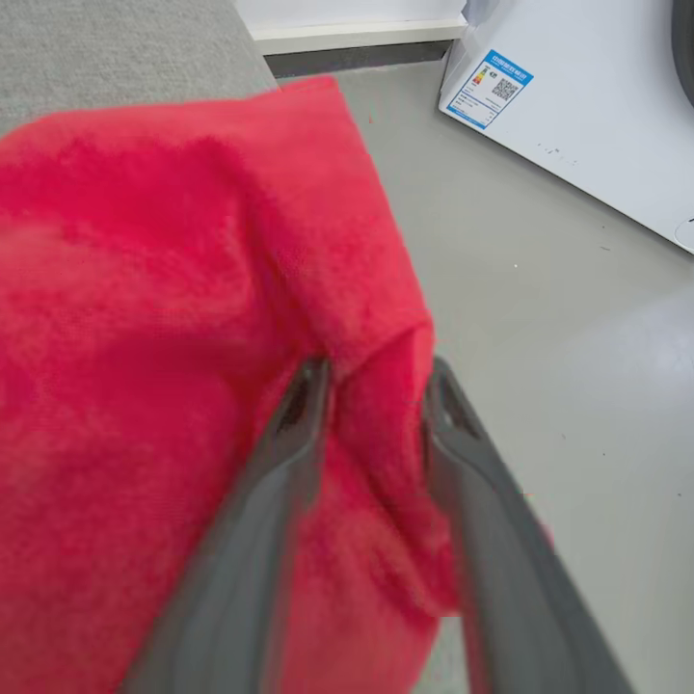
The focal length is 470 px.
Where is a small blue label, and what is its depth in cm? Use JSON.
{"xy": [495, 83], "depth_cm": 64.0}
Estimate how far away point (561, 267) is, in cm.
72.7
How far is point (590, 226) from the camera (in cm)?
77.7
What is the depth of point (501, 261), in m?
0.69
